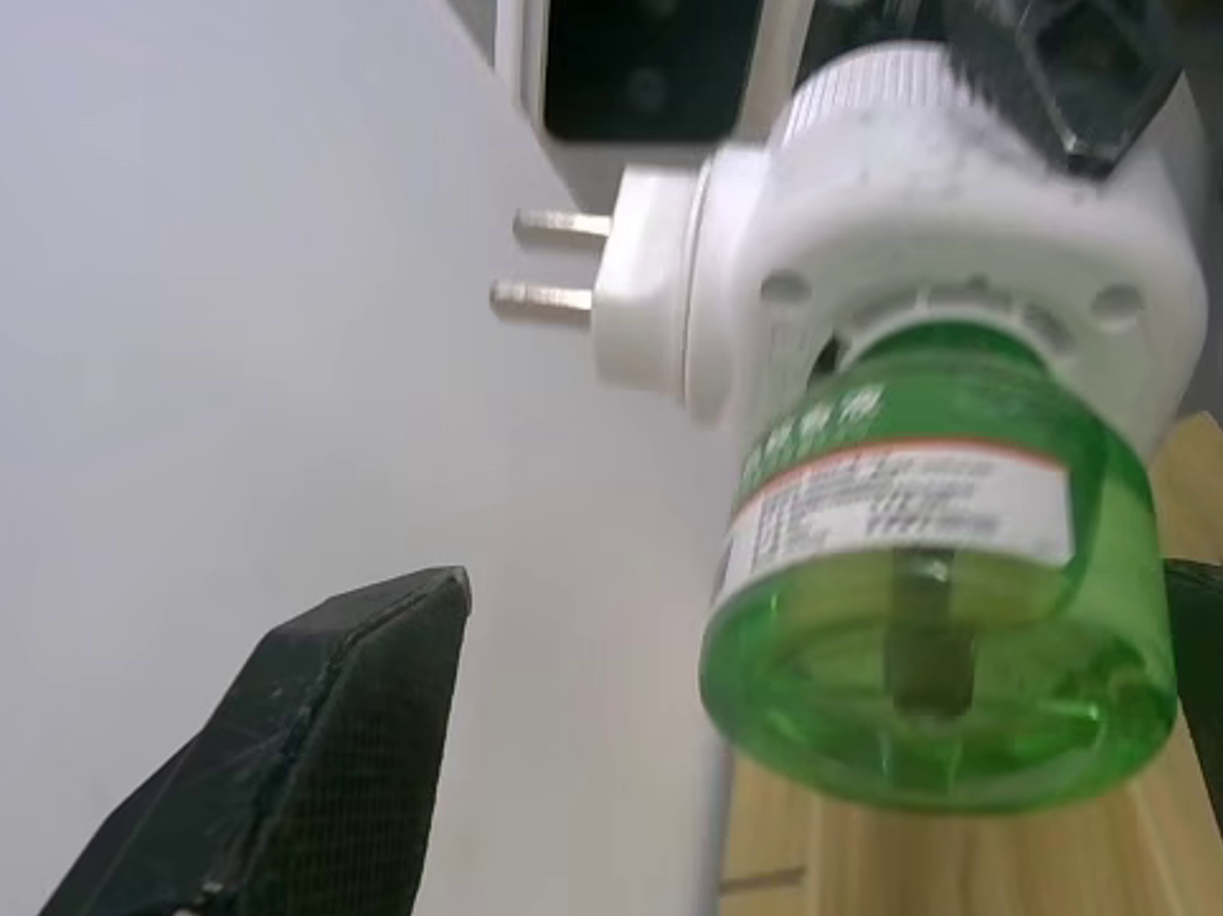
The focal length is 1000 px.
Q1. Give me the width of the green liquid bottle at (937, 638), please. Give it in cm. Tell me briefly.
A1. The estimated width of the green liquid bottle at (937, 638) is 3.9 centimeters.

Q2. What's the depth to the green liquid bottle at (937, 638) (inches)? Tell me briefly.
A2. In camera coordinates, the green liquid bottle at (937, 638) has a depth of 3.3 inches.

